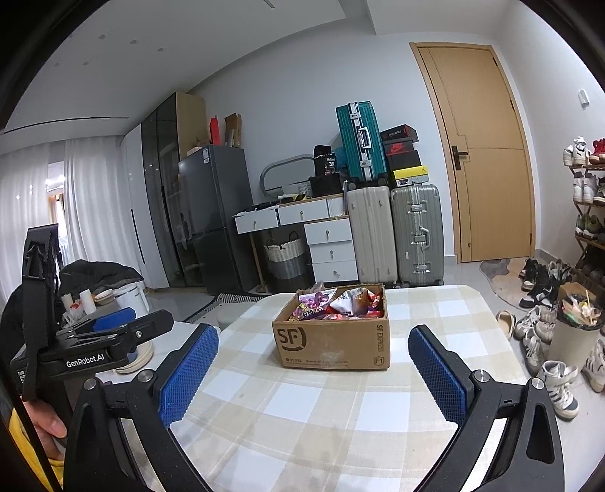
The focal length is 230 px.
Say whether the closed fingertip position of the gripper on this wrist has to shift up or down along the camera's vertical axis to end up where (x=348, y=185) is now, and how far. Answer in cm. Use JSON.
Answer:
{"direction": "up", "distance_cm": 61.5}

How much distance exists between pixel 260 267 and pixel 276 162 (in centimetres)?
109.6

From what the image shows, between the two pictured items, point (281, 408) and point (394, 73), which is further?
point (394, 73)

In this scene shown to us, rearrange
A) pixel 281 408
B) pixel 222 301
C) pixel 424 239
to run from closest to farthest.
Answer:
pixel 281 408 → pixel 424 239 → pixel 222 301

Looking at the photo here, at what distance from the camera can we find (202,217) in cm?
214.5

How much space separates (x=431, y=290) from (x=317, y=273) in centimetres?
137.1

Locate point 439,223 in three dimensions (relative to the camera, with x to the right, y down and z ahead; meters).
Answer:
(0.893, -0.268, 1.452)

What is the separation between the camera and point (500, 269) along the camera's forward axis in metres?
1.575

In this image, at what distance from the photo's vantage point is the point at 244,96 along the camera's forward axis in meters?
2.108

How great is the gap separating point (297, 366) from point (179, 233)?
2.576 meters

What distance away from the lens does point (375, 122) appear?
60.08 inches

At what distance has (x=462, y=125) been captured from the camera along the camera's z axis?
1546mm

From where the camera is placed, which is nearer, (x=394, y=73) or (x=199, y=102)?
(x=394, y=73)

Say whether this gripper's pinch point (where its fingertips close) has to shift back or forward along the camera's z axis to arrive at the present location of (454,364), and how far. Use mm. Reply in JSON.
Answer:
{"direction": "back", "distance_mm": 56}

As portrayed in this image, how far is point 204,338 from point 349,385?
12.60 inches

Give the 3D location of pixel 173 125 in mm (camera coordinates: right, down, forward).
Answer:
(-1649, -1603, 2021)

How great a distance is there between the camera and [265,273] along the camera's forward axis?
7.469 ft

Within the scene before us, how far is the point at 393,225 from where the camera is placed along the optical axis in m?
1.612

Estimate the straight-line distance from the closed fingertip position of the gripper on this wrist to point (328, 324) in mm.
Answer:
240

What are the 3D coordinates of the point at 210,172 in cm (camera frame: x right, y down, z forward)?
(-98.6, -85.8, 194.6)

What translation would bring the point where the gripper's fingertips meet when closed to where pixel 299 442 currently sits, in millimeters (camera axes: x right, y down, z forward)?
(-20, 212, 120)

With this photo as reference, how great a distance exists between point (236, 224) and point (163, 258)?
148.3 cm

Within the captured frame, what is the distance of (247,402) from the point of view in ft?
1.107

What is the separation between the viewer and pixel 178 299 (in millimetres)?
2403

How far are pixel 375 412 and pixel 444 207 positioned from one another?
6.743ft

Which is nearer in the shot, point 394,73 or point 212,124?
point 394,73

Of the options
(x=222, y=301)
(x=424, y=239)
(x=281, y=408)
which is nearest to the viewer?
(x=281, y=408)
